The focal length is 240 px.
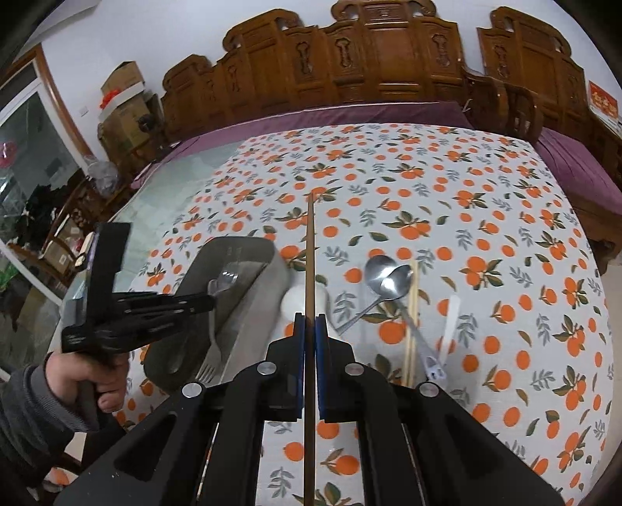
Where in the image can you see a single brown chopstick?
[310, 249]

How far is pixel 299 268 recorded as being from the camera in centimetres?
31.0

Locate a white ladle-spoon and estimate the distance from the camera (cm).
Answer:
(295,301), 26.6 cm

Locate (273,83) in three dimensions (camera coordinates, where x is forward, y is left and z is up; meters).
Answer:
(1.078, 0.208, 1.020)

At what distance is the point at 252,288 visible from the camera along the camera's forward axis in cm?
30.7

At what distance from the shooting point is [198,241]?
413 millimetres

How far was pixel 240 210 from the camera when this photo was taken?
433mm

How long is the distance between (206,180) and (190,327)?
17.82 inches

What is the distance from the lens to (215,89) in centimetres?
120.0

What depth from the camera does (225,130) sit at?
1.281 metres

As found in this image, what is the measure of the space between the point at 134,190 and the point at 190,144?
526 mm

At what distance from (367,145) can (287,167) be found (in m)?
0.181

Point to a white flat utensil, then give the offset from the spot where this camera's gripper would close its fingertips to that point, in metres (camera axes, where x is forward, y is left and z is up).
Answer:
[451,318], offset (0.086, -0.147, -0.022)

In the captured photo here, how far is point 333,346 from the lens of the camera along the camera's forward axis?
9.6cm

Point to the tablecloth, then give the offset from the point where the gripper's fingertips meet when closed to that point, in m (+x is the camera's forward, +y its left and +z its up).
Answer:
(485, 217), offset (0.147, -0.256, 0.102)

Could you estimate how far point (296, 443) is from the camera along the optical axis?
18.1 centimetres

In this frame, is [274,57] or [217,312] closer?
[217,312]

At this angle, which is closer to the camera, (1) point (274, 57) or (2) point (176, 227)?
(2) point (176, 227)

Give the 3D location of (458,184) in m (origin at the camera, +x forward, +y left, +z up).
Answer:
(0.330, -0.250, 0.131)

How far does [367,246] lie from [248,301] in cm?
16.8

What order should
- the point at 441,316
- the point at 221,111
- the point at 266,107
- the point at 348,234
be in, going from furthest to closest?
the point at 221,111
the point at 266,107
the point at 348,234
the point at 441,316
